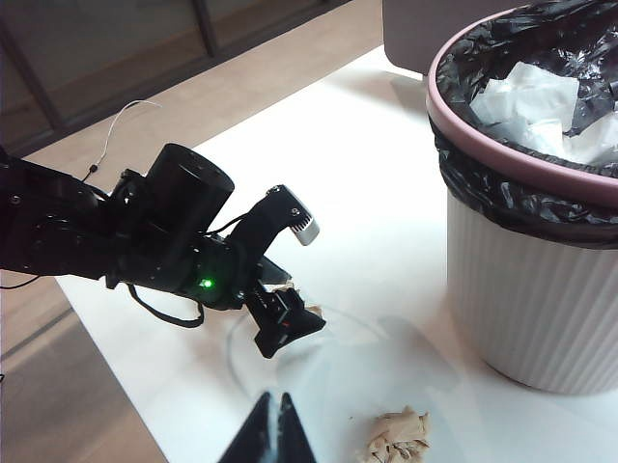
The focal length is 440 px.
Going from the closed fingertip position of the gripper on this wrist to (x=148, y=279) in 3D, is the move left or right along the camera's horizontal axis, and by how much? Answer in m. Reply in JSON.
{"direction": "left", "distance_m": 0.119}

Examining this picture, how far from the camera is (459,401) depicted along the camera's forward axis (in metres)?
0.401

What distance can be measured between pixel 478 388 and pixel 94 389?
127.9 centimetres

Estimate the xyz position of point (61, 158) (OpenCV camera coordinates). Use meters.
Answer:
(-1.370, -0.387, 2.389)

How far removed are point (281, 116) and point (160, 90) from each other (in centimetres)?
231.7

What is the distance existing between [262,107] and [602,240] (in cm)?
242.1

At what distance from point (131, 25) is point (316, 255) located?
2573 mm

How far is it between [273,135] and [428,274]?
41.1 centimetres

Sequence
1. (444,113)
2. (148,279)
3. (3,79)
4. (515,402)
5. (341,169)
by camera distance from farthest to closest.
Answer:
(3,79) → (341,169) → (515,402) → (148,279) → (444,113)

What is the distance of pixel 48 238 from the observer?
0.945 ft

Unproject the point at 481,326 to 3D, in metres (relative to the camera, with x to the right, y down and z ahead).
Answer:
(0.146, 0.085, 0.387)

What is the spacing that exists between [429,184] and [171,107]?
93.74 inches

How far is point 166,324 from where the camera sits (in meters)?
0.513

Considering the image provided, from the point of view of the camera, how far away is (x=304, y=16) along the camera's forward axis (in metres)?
3.407

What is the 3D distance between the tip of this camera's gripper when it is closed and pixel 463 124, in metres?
0.217

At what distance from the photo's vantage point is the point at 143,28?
2.613 m

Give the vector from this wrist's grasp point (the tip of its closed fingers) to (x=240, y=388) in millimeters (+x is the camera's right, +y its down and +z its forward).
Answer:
(-65, 121, 345)

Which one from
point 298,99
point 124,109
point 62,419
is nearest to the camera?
point 298,99

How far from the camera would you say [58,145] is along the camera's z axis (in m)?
2.500

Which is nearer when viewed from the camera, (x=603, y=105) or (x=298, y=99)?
(x=603, y=105)

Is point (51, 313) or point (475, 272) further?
point (51, 313)

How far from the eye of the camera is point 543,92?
0.999 ft

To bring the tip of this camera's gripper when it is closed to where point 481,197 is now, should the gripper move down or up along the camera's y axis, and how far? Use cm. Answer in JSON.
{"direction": "up", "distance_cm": 5.6}

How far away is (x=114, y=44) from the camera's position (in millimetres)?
2542

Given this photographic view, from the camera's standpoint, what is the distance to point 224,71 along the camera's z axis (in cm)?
295.4

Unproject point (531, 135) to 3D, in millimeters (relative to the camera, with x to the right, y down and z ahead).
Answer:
(141, -62, 287)
